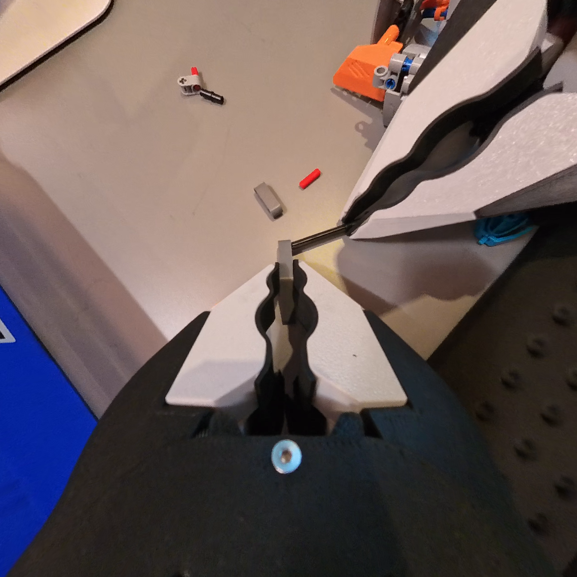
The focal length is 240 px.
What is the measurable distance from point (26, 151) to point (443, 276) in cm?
29.8

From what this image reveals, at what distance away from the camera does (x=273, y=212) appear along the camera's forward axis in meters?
0.15

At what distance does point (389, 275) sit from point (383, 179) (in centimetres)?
5.7

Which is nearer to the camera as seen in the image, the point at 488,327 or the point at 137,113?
the point at 488,327

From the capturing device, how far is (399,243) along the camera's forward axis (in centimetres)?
15.5

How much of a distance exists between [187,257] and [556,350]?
8.39 inches

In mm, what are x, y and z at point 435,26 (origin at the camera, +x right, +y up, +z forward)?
(105, 188, 174)

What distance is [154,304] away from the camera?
155 mm

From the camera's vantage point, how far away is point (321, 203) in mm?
161

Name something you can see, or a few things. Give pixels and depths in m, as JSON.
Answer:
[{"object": "red pin", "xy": [309, 178], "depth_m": 0.158}, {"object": "loose grey beam", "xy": [268, 200], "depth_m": 0.154}, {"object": "orange-and-grey brick assembly", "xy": [371, 73], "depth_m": 0.149}, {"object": "axle", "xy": [318, 239], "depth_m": 0.154}, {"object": "small grey beam", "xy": [285, 274], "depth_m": 0.134}, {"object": "beige table", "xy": [156, 156], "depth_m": 0.169}]

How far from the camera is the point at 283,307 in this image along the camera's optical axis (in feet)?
0.47

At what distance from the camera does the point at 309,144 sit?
0.547 ft

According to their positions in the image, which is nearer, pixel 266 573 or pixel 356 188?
pixel 266 573

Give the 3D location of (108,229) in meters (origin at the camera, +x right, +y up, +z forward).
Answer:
(-0.121, 0.040, 0.162)

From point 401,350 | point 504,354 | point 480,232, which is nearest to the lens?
point 401,350

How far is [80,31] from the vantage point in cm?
18.4

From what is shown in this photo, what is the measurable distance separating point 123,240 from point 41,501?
0.13 m

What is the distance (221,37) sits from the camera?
0.18 meters
